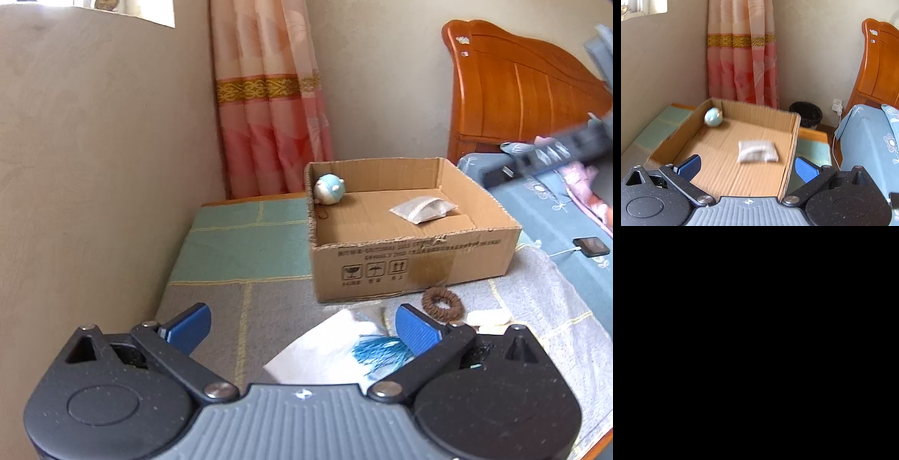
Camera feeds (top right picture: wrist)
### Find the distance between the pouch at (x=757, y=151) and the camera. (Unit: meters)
About 0.304 m

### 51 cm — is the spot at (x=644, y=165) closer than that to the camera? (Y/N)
Y

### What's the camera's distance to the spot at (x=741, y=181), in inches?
About 10.5 in

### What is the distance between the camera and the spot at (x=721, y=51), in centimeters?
About 66.6 cm

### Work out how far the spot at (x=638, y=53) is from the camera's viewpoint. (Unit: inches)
About 12.0 in

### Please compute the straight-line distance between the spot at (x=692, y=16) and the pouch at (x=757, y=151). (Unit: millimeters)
About 620 mm

